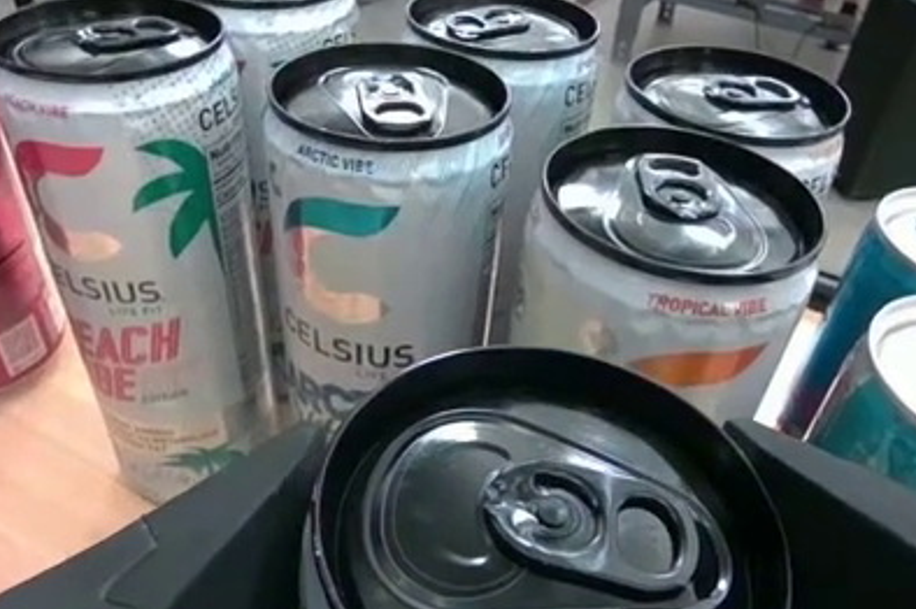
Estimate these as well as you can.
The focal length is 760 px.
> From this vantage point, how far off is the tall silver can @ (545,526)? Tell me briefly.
Looks like 8.6cm.
